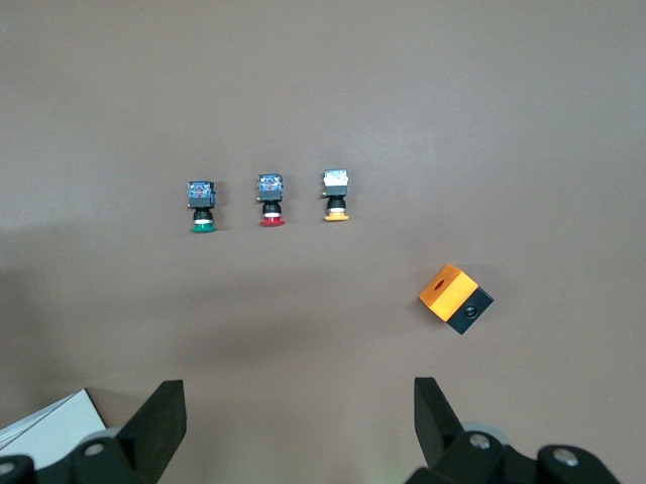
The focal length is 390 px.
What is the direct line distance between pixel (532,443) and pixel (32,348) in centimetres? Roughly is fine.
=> around 88 centimeters
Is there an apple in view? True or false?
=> false
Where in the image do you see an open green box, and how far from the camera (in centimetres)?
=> not found
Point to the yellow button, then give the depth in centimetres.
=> (336,194), 60 centimeters
